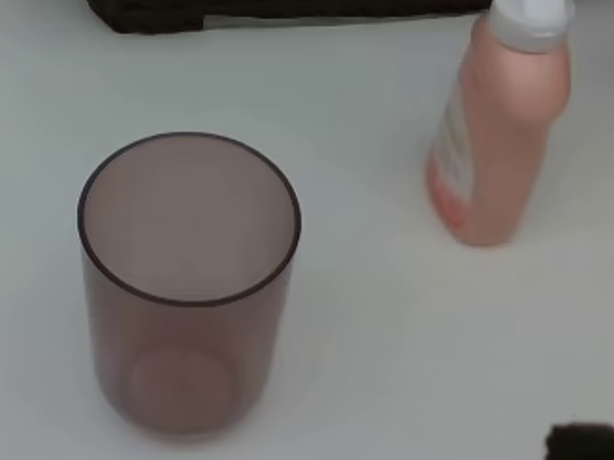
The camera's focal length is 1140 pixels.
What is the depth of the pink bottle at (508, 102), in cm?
43.8
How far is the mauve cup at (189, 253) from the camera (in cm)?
39.9
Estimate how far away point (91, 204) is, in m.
0.36
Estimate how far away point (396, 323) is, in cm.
44.7
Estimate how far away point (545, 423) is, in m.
0.42
